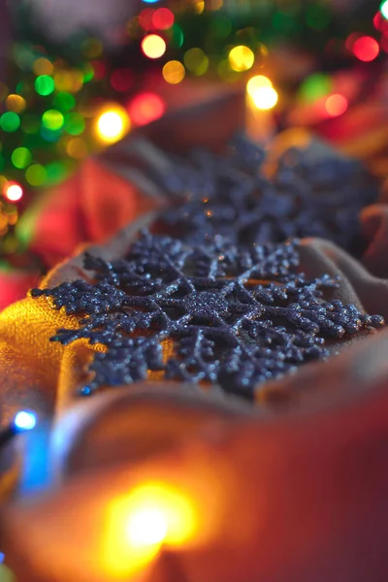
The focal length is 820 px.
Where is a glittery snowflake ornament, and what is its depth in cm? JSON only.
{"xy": [204, 313], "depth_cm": 23.2}
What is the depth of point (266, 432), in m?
0.172
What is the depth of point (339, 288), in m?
0.253
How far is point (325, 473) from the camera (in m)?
0.178
